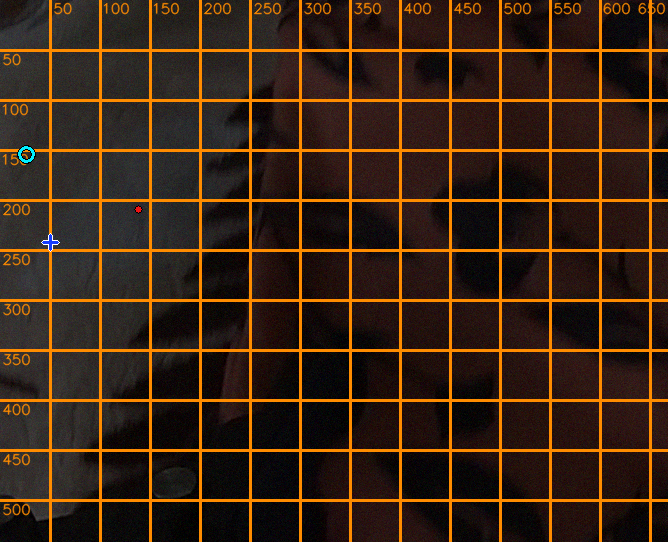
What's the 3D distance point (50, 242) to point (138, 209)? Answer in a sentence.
I'd say 28 mm.
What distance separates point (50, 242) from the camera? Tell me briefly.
Roughly 157 mm.
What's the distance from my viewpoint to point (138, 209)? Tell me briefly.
Close to 153 mm.
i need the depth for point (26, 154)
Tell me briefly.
Roughly 156 mm.
